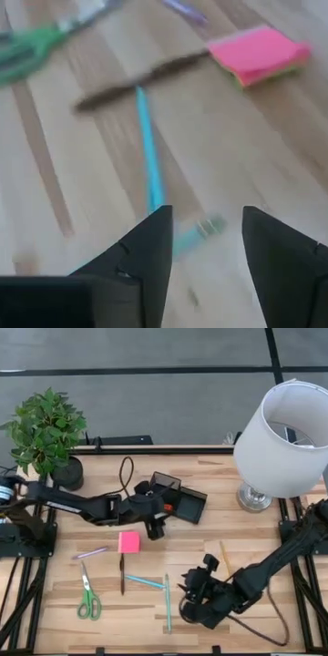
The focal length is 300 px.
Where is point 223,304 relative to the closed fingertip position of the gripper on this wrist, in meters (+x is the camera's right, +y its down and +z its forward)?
(0.021, 0.069, 0.074)

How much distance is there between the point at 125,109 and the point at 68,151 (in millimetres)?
63

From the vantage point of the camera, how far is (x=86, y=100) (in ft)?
0.894

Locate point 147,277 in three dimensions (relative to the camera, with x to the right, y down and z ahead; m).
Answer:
(-0.003, 0.025, 0.064)

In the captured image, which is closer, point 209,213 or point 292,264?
point 292,264

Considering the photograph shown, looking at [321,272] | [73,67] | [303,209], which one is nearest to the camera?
[321,272]

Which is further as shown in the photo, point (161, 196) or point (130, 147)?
point (130, 147)

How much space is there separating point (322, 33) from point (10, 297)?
0.361 metres

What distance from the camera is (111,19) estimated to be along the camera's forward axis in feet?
1.117

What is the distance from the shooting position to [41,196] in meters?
0.232

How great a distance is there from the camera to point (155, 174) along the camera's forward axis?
0.227 metres

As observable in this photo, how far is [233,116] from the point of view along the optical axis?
0.257 meters

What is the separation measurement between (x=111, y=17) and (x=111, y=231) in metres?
0.252

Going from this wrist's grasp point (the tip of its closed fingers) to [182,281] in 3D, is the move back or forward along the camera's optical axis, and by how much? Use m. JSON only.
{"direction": "forward", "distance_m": 0.083}

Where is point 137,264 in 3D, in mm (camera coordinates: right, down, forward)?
(-5, 22, 64)

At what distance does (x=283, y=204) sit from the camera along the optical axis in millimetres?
212

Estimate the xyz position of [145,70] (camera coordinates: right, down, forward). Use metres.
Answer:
(-0.018, -0.092, 0.294)

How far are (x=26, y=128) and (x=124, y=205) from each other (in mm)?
120

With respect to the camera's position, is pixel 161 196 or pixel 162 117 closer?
pixel 161 196

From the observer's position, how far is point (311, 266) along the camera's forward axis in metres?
0.061

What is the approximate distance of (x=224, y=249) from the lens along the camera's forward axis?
0.199m

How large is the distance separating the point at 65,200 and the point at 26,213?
29mm

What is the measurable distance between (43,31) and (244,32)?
0.214 m

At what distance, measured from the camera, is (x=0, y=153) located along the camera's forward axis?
10.08 inches

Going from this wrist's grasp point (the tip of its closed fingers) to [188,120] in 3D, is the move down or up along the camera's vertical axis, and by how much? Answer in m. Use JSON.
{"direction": "up", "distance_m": 0.057}

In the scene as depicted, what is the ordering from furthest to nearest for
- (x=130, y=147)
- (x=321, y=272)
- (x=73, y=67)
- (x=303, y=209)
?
(x=73, y=67)
(x=130, y=147)
(x=303, y=209)
(x=321, y=272)

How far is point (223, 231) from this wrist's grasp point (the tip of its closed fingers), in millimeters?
105
